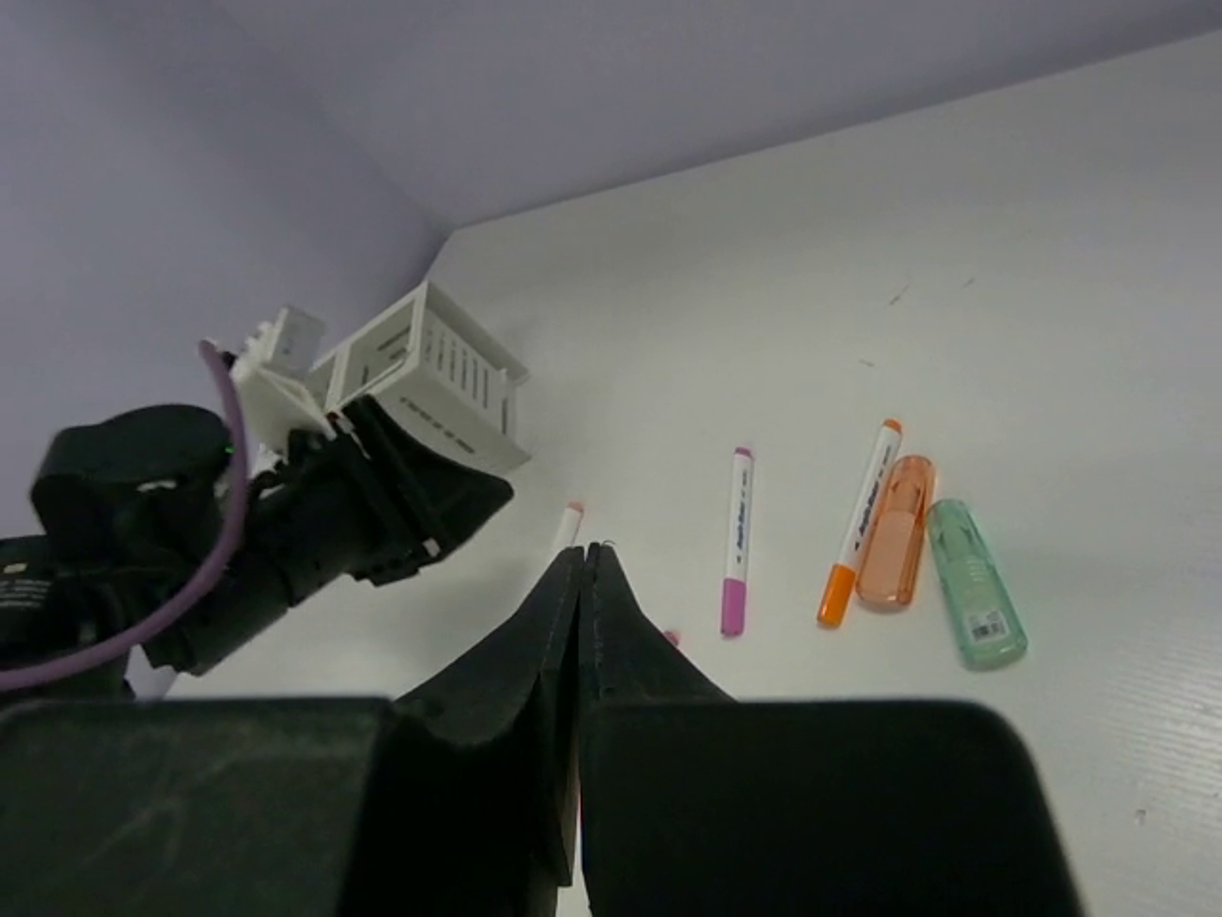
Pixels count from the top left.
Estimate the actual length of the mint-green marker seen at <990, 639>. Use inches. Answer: Around 3.3 inches
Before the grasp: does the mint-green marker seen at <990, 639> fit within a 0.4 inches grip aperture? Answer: Nope
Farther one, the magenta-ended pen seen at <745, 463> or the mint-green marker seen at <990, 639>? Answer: The magenta-ended pen
